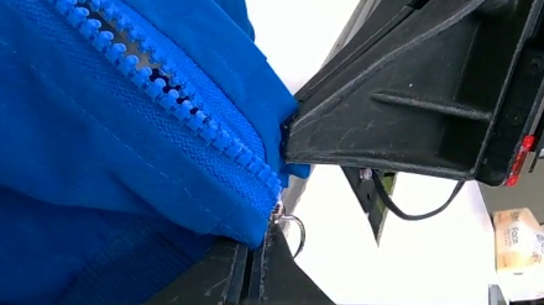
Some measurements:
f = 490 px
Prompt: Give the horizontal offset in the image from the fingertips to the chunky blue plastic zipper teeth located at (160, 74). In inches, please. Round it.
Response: Just about 1 inch left.

